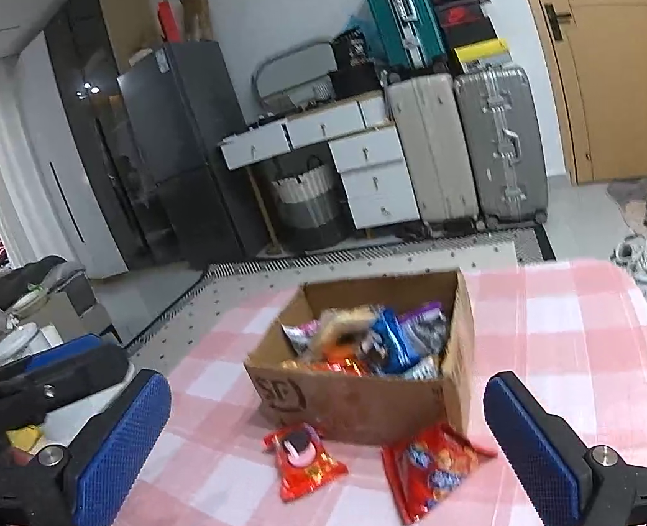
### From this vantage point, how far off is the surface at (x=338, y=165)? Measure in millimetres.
2222 mm

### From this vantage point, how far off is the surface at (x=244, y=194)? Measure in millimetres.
2713 mm

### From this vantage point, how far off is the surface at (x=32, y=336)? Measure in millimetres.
675 mm

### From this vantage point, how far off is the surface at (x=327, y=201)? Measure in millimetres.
2479 mm

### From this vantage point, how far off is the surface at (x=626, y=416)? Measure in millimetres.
279 mm

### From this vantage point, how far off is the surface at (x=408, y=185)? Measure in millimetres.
2147 mm

